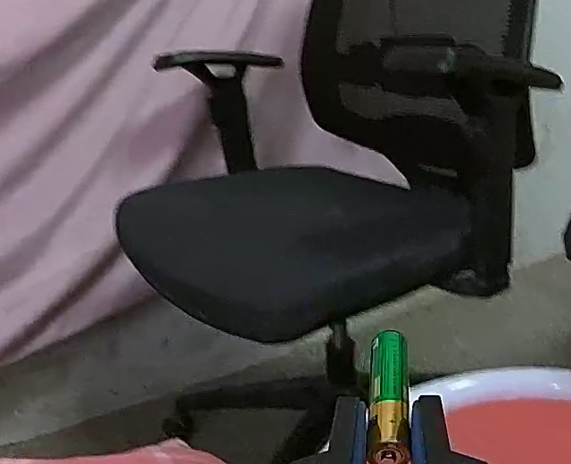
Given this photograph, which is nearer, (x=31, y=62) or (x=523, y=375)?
(x=523, y=375)

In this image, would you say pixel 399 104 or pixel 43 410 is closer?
pixel 399 104

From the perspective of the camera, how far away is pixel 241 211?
2.279 ft

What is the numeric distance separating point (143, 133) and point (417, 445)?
0.929 m

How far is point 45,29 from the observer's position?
0.825 m

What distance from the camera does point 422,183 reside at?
90.5 cm

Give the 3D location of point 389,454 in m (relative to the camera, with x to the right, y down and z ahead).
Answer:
(0.020, 0.045, 0.103)

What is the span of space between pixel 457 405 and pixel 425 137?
21.79 inches

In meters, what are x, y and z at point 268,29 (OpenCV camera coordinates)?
(-0.041, -0.385, 1.000)

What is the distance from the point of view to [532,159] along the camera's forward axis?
2.157 ft

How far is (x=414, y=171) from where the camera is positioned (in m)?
0.902

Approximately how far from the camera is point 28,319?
0.894 meters

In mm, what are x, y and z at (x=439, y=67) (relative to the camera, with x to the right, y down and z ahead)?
(117, -131, 404)

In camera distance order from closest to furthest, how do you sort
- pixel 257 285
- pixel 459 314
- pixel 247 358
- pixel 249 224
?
pixel 257 285
pixel 249 224
pixel 247 358
pixel 459 314

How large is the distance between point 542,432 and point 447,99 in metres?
0.546

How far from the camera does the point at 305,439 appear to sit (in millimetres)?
817

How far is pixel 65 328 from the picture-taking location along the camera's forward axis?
0.946 metres

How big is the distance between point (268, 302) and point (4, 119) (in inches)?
25.32

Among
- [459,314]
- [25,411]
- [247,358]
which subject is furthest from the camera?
[459,314]

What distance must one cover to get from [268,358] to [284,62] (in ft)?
2.227

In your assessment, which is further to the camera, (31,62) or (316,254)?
(31,62)

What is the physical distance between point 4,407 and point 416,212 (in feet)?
2.976

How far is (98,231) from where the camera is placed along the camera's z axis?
37.03 inches
